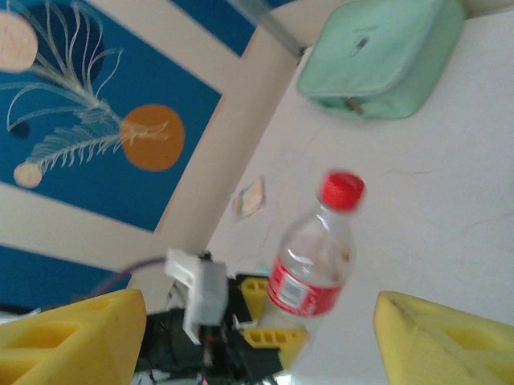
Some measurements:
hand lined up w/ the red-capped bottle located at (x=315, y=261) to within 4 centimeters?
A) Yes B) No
B
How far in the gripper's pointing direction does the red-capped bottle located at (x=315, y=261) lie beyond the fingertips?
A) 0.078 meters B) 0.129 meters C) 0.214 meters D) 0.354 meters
B
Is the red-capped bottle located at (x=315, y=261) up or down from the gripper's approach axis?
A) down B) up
A
